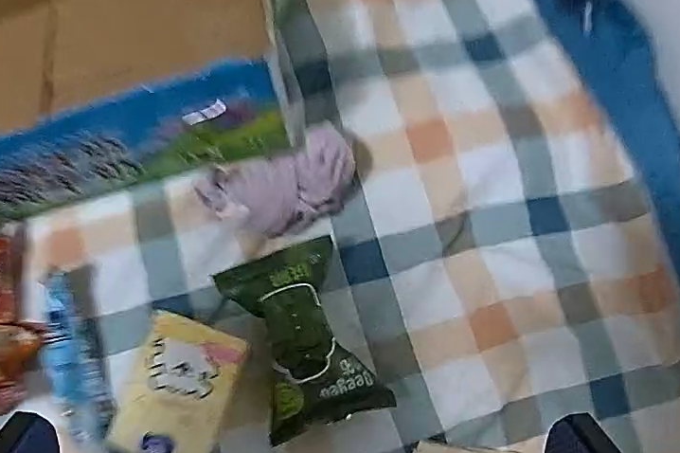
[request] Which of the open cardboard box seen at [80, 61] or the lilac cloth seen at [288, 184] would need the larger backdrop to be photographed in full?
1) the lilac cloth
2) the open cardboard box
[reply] 2)
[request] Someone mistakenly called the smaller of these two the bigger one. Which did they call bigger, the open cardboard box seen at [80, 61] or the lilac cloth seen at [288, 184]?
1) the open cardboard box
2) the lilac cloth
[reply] 2)
